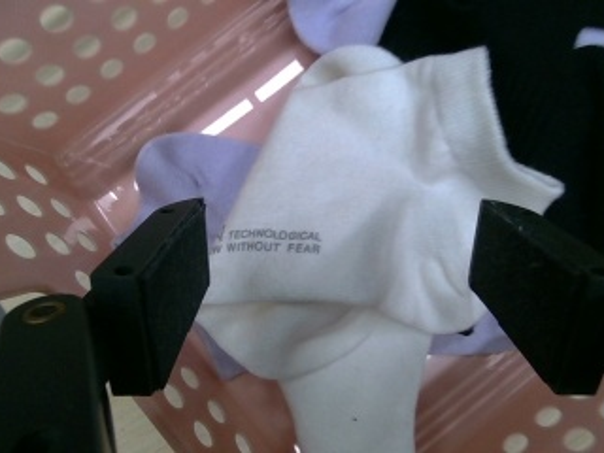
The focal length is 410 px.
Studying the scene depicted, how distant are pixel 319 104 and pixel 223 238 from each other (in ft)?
0.19

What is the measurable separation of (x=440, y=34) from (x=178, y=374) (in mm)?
150

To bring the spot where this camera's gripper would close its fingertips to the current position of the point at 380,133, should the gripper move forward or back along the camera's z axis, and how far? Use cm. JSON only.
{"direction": "forward", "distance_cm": 2.7}

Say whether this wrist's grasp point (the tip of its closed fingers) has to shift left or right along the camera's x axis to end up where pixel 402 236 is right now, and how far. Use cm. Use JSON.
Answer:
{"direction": "right", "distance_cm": 2.0}

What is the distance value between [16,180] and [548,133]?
18.1 centimetres

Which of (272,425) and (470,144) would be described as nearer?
(470,144)

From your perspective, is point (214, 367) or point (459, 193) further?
point (214, 367)

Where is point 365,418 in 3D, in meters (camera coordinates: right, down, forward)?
(0.021, 0.064, 0.136)

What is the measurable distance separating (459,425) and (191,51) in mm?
183

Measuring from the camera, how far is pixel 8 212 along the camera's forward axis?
0.400ft

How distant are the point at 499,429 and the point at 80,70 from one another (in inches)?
7.80

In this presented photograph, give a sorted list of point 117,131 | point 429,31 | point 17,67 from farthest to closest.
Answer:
point 117,131, point 429,31, point 17,67

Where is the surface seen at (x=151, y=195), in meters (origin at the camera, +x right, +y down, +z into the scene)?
(-0.057, -0.012, 0.158)

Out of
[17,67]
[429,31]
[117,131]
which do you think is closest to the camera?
[17,67]

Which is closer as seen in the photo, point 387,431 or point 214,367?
point 387,431

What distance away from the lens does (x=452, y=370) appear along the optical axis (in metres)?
0.16

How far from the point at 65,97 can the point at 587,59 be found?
0.618 feet

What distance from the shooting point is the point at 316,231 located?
0.433 feet

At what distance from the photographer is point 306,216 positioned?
0.13 m

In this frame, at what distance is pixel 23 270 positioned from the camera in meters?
0.11

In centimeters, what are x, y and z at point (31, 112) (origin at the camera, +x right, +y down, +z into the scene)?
(-9.2, -3.9, 14.1)

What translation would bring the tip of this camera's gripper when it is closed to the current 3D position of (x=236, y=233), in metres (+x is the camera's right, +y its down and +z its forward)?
(-0.034, 0.000, 0.022)

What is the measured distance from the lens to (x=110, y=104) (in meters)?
0.16

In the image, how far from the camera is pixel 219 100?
6.62 inches

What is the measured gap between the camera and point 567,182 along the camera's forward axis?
0.465ft

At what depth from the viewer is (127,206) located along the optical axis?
169 millimetres

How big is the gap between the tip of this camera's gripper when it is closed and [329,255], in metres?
0.02
